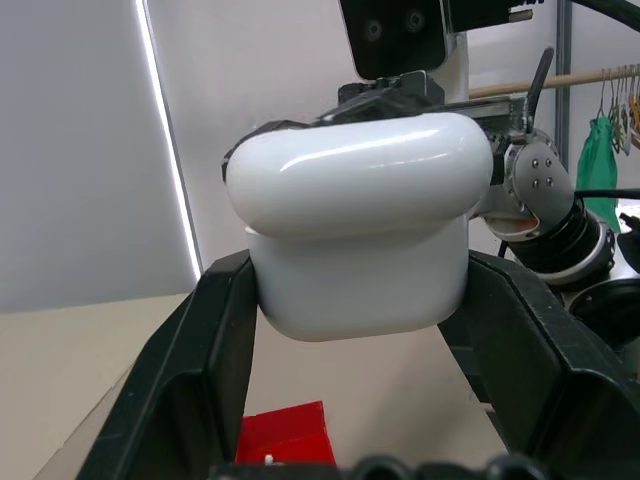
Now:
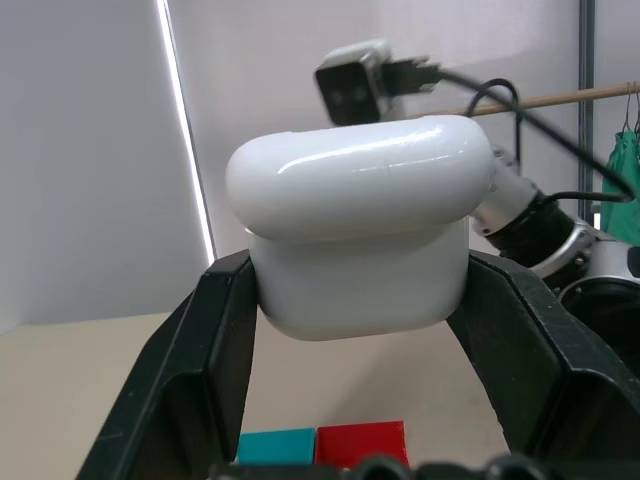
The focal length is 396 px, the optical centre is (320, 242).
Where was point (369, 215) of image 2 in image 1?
moved
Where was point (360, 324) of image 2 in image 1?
moved
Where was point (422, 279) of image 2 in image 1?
moved
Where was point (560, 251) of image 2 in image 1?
moved
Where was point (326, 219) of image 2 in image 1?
moved
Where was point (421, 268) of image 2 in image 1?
moved
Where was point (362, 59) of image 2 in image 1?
moved
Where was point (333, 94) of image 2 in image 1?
moved
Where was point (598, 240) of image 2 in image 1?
moved
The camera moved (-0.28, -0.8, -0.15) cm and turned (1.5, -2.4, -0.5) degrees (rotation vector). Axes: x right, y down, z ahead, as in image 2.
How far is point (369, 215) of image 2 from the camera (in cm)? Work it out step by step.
Same point in image 1: it moved, so can't triangulate
Estimated depth: about 7.5 cm
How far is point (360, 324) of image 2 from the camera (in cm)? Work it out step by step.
Same point in image 1: it moved, so can't triangulate
Estimated depth: about 9.3 cm
